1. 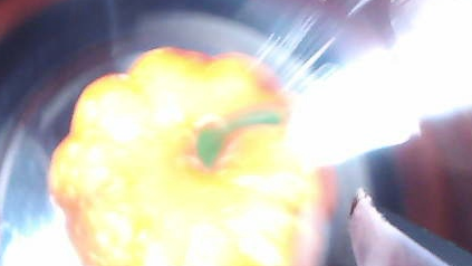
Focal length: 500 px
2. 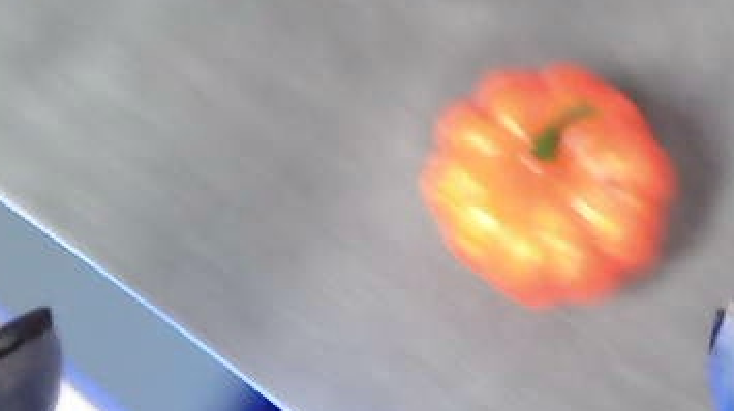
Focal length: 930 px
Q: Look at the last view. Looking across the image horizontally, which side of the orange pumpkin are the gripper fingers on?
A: left
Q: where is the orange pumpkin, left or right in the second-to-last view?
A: left
